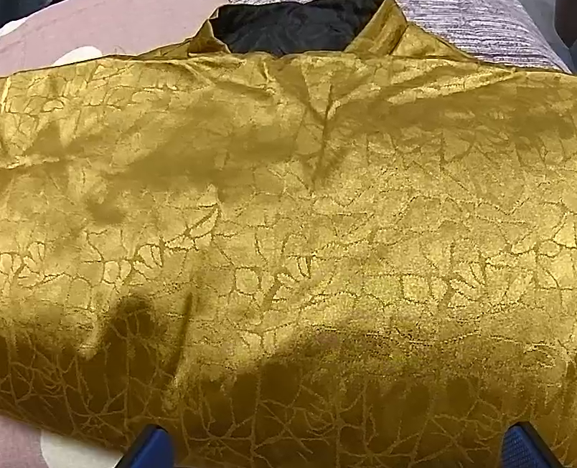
Input: Which is nearest the camera out of the spot at [102, 138] and the spot at [407, 232]?
1. the spot at [407, 232]
2. the spot at [102, 138]
Output: 1
Input: Depth order question: does the spot at [514, 323] come after the spot at [202, 180] going away from the camera?
1. No
2. Yes
Output: 1
Input: Tell me the distance from the viewpoint to the spot at [168, 292].
1. 18.8 centimeters
2. 29.5 centimeters
3. 12.0 centimeters
4. 7.6 centimeters
Output: 1
